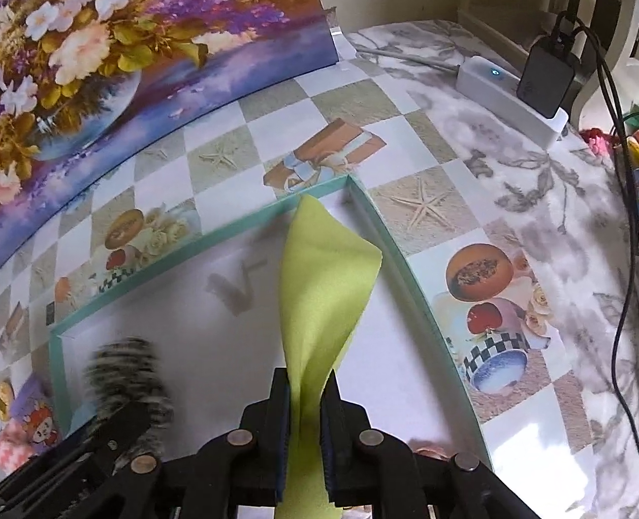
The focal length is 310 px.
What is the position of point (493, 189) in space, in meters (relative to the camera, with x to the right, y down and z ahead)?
(0.139, -0.059, 0.218)

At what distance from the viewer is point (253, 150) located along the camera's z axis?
263 mm

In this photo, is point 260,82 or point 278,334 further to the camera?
point 260,82

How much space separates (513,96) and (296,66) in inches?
8.68

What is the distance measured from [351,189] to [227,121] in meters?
0.167

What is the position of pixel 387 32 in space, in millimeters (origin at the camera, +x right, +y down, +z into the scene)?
(93, -299, 323)

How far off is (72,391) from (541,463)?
0.380 meters

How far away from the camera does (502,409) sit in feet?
0.523

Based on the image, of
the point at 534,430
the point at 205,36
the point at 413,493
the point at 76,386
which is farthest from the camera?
the point at 205,36

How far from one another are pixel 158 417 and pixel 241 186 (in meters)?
0.188

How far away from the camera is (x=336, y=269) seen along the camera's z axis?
0.132m

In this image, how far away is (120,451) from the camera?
0.362 ft

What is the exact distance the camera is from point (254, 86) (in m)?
0.296

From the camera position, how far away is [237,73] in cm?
28.0

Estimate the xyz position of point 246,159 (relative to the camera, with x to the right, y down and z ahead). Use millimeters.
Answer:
(-63, -89, 261)

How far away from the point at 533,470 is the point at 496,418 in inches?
2.14

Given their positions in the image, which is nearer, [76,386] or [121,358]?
[121,358]

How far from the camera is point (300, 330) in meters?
0.118

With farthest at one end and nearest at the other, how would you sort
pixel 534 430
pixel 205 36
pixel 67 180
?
pixel 67 180, pixel 205 36, pixel 534 430

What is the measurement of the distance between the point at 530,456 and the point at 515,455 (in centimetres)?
1.3

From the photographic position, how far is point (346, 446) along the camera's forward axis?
0.069 meters

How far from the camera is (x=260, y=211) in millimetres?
207

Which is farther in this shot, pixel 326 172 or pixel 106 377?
pixel 326 172
